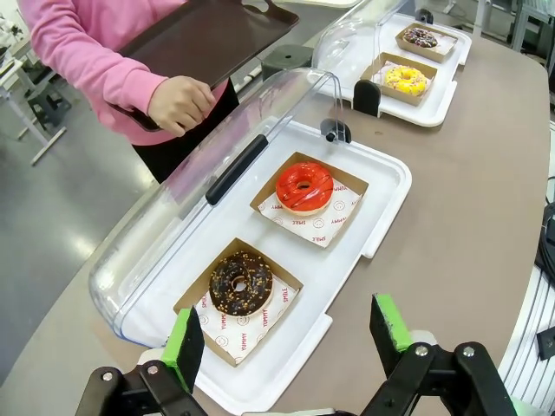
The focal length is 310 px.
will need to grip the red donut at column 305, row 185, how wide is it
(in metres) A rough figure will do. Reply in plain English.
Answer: The breadth of the red donut at column 305, row 185 is about 0.09 metres.
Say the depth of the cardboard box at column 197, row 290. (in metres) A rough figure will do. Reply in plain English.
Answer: The distance from the camera to the cardboard box at column 197, row 290 is 0.44 metres.
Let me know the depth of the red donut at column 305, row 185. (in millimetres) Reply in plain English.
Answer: Measured from the camera, the red donut at column 305, row 185 is 501 millimetres away.
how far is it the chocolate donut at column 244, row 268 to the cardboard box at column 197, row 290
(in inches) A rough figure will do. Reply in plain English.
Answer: The real-world distance between the chocolate donut at column 244, row 268 and the cardboard box at column 197, row 290 is approximately 3 inches.
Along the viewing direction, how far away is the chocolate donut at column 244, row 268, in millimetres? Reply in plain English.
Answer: Seen from the camera, the chocolate donut at column 244, row 268 lies at a depth of 430 millimetres.
